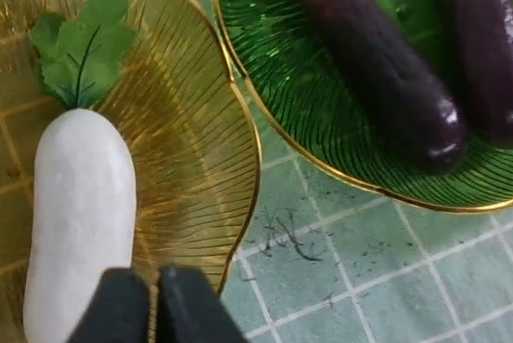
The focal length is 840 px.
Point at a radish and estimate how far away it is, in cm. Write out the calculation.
Location: (85, 186)
Edge pixels: (35, 176), (135, 179)
Size in pixels = sqrt((135 - 35)^2 + (179 - 176)^2) = 100 px
Actual size ≈ 4.9 cm
Distance from the camera = focal length * actual size / size in pixels = 840 * 4.9 / 100 = 41.2 cm
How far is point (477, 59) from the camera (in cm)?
44.7
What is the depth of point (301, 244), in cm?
45.0
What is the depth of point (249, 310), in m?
0.444
